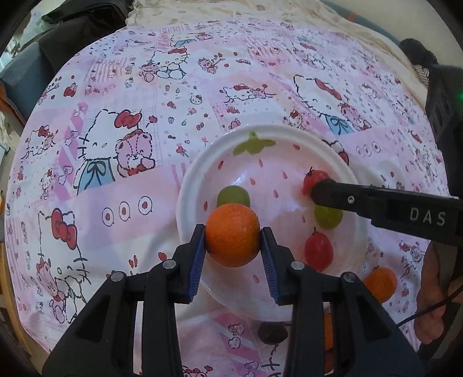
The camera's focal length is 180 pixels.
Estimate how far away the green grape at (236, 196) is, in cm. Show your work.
Actual size ≈ 2.8 cm
Edge pixels: (217, 196), (249, 196)
Size in the image = 249 - 217 = 32 px
Distance from the camera = focal length × actual size / size in the image = 180 × 2.8 / 32 = 15.7 cm
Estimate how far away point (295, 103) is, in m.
0.211
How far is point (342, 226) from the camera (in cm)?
17.1
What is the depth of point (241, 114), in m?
0.203
